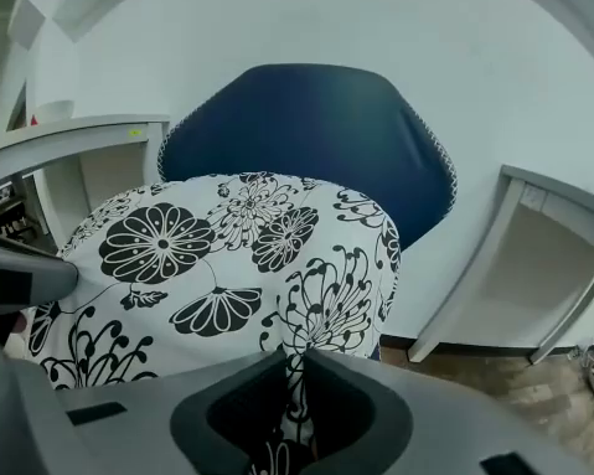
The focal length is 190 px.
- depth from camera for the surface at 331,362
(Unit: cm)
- 7.7 centimetres
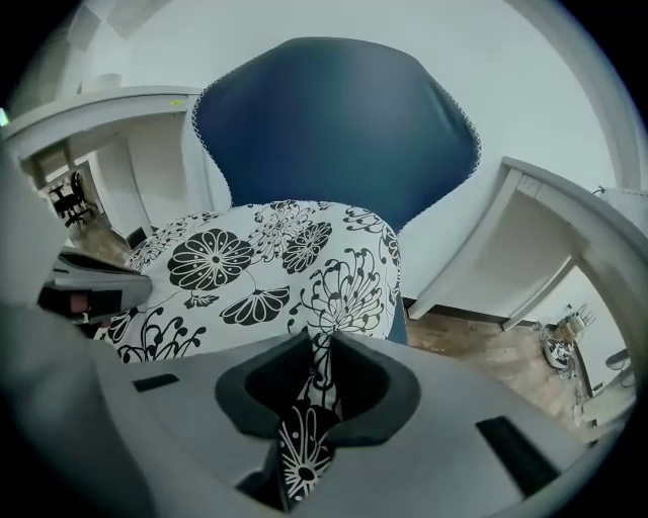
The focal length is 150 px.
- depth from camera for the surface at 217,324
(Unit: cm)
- 11.3 centimetres
